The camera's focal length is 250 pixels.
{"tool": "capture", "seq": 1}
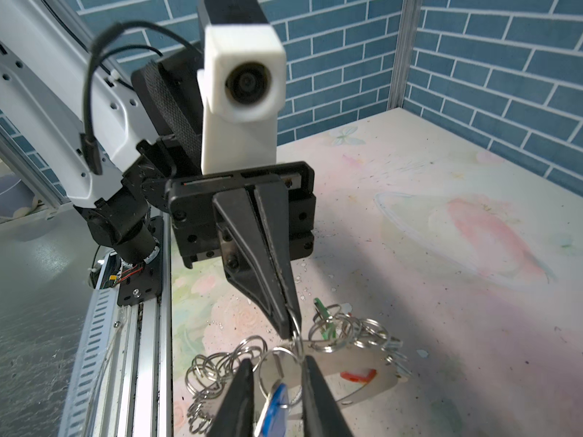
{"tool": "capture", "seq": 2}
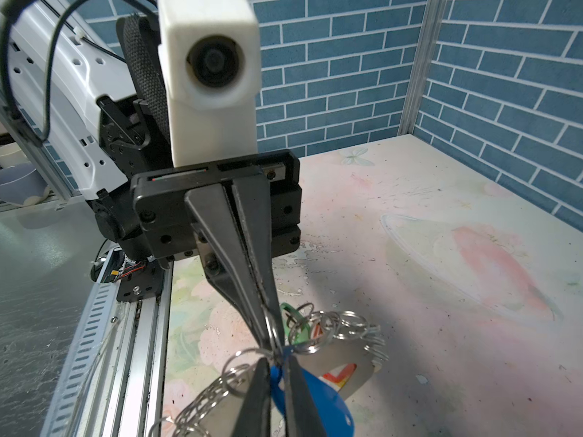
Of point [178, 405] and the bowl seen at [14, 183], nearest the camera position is point [178, 405].
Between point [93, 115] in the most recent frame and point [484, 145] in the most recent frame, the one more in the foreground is point [93, 115] in the most recent frame.
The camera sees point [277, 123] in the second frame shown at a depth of 71.5 centimetres.
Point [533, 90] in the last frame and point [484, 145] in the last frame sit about 12.9 centimetres from each other.
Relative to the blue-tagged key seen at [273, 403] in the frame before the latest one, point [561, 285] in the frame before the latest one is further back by 24.9 centimetres.
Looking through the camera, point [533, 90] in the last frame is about 52.2 centimetres away.
